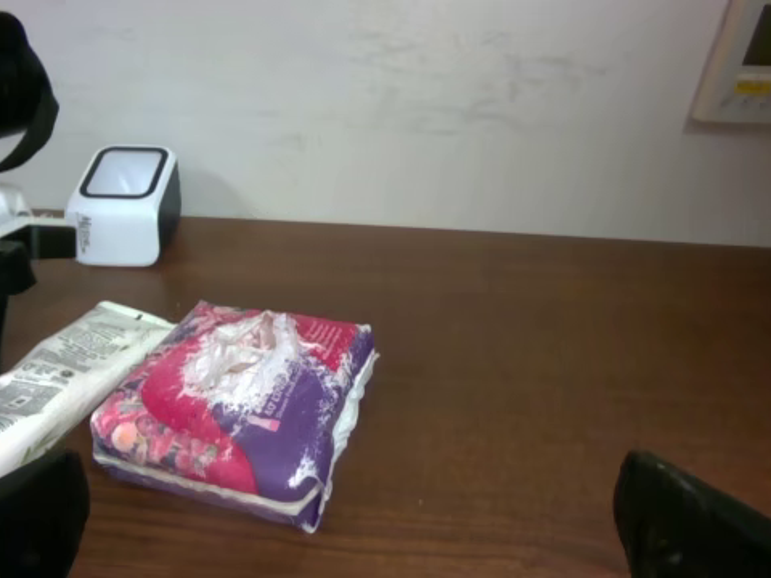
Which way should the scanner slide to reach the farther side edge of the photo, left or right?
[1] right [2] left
1
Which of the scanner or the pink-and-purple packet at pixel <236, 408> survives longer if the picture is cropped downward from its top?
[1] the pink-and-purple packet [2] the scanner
1
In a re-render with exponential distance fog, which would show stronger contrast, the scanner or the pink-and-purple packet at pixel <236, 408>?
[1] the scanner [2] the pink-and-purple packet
2
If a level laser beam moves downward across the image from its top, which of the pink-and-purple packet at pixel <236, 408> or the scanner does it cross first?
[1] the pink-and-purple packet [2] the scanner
2
